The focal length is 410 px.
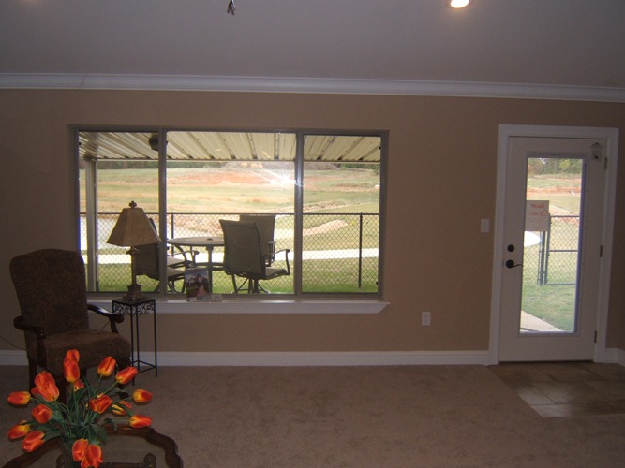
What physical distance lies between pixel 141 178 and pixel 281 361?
6.75ft

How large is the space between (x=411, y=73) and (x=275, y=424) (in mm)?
2783

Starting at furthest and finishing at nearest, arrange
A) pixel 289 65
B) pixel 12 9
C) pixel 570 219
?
pixel 570 219 → pixel 289 65 → pixel 12 9

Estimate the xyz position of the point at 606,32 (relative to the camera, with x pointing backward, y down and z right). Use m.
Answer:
(-2.48, -1.21, 1.76)

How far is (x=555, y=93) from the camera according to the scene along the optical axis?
3.58 metres

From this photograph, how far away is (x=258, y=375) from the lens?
3465 millimetres

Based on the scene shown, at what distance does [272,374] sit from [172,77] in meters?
2.61

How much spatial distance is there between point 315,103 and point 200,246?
5.42ft

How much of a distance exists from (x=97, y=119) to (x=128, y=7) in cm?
153

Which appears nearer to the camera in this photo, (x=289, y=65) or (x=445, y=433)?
(x=445, y=433)

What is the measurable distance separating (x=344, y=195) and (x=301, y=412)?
1878mm

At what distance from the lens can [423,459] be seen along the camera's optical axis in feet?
7.75

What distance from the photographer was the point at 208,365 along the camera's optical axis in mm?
3650

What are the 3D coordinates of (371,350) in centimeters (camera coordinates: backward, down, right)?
(-372, 105, 53)

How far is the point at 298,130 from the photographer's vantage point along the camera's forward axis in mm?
3680

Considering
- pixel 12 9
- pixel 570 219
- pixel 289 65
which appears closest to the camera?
pixel 12 9

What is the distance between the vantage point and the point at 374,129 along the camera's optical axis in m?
3.63

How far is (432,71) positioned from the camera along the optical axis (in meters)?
3.23

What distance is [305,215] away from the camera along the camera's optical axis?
12.4 feet

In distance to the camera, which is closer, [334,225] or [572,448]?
[572,448]

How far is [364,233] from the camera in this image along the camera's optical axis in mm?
3852

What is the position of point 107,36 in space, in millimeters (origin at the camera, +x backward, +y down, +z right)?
(-2631, -1251, -1301)

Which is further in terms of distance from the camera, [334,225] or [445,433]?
[334,225]
